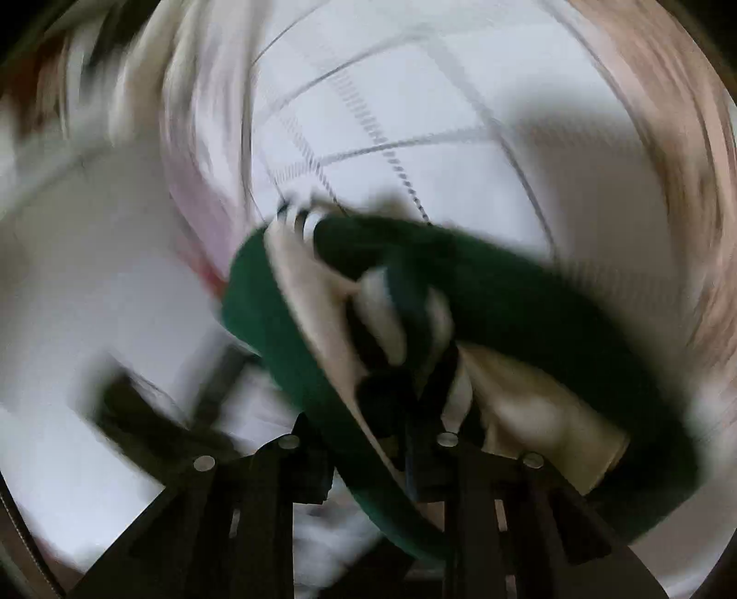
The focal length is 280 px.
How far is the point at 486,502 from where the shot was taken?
0.051 m

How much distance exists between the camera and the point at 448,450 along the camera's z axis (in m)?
0.071

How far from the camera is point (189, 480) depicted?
5.7cm

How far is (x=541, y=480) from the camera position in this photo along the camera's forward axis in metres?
0.055

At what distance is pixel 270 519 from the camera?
0.049m

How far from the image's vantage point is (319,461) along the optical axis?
0.076 m
